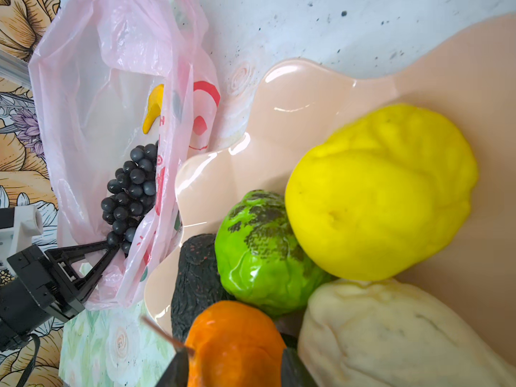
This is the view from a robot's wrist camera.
**Question:** Before grasping the orange at pixel (235, 339), what lateral and vertical alignment move is needed? (Unit: m)
**Answer:** 0.001 meters to the right; 0.008 meters up.

**Question:** Tell me how to nudge the arm so it's aiming right at the pink plastic bag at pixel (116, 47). (Unit: m)
**Answer:** 0.142 meters to the left; 0.139 meters up.

**Question:** How far ahead along the tool axis is the peach bowl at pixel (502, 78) from the TCP? (Unit: m)
**Answer:** 0.032 meters.

**Question:** How far does the orange at pixel (235, 339) lie from the point of view of this shot? (Unit: m)
**Answer:** 0.095 meters.

**Question:** How much farther forward along the approach axis is the pink plastic bag than the fingertips? (Unit: m)
**Answer:** 0.299 meters.

**Question:** The peach bowl: left or right of the hand?
**Answer:** Right.

